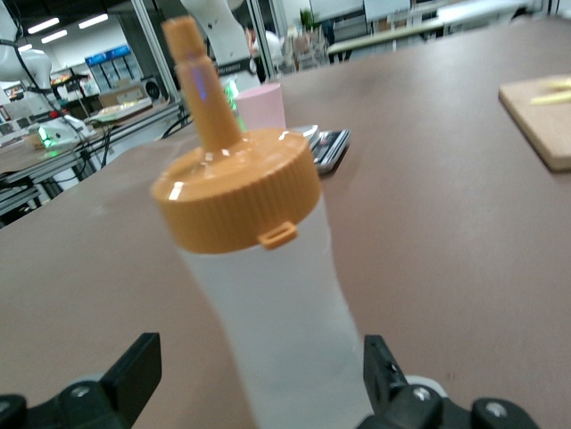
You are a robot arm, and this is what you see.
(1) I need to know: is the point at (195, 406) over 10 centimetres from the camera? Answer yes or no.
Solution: Yes
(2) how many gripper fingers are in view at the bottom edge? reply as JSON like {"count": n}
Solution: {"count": 2}
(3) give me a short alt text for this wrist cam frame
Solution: Squeeze bottle between gripper fingers
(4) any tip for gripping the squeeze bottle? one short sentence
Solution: Grip the body gently so it doesn't get squeezed and squirt out any contents.
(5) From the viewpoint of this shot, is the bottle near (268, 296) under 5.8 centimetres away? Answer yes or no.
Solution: No
